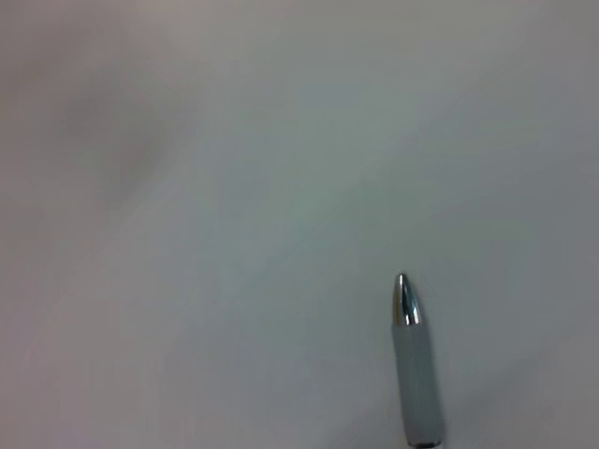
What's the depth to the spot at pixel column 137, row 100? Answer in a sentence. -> The distance between the lens and the spot at pixel column 137, row 100 is 20.9 cm.
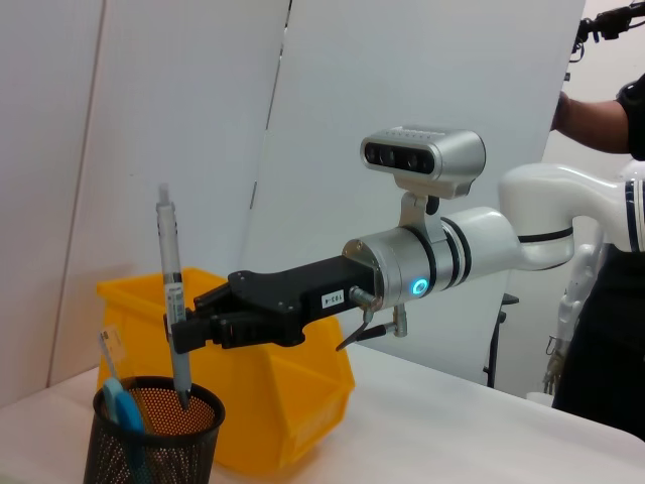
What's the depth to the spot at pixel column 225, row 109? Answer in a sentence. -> The distance between the lens and the spot at pixel column 225, row 109 is 80.7 cm.
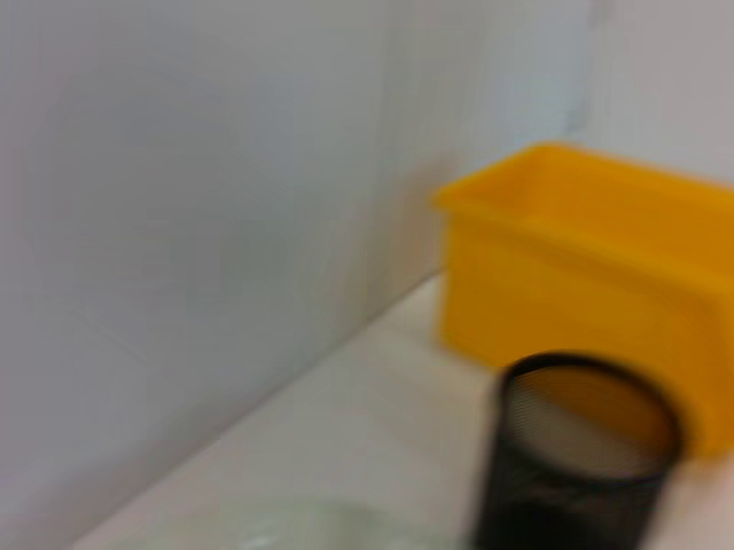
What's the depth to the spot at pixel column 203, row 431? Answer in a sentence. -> The distance between the lens and the spot at pixel column 203, row 431 is 42.2 cm.
